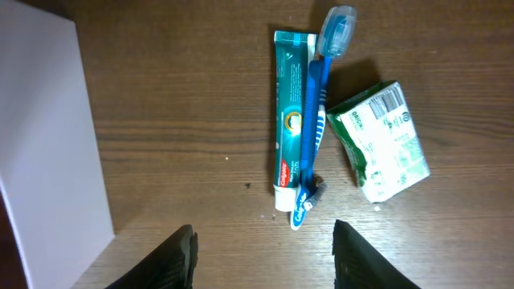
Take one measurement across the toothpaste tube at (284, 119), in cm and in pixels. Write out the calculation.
Actual size ≈ 13.8 cm
Edge pixels: (275, 199), (296, 32)
Apparent size = sqrt((296 - 275)^2 + (199 - 32)^2) = 168 px
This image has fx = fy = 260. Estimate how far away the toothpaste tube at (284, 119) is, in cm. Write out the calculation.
Distance from the camera = focal length * actual size / apparent size = 260 * 13.8 / 168 = 21.4 cm
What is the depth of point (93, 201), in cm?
21.9
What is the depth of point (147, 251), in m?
0.251
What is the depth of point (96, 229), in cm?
22.2
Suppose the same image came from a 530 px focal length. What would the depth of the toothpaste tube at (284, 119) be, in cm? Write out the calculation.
Distance from the camera = focal length * actual size / apparent size = 530 * 13.8 / 168 = 43.5 cm
